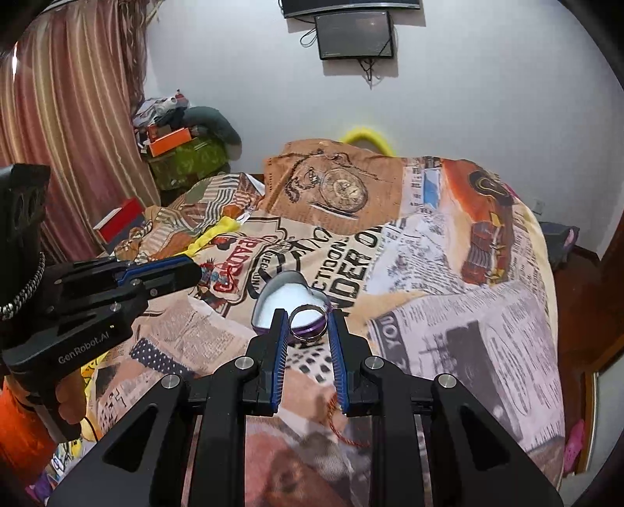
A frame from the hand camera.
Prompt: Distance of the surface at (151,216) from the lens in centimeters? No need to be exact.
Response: 92

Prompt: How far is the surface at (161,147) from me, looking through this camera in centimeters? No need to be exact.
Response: 121

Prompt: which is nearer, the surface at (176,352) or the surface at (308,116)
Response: surface at (176,352)

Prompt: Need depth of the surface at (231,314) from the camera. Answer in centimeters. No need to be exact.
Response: 34

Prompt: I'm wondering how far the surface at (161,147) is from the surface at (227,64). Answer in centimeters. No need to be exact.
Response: 72

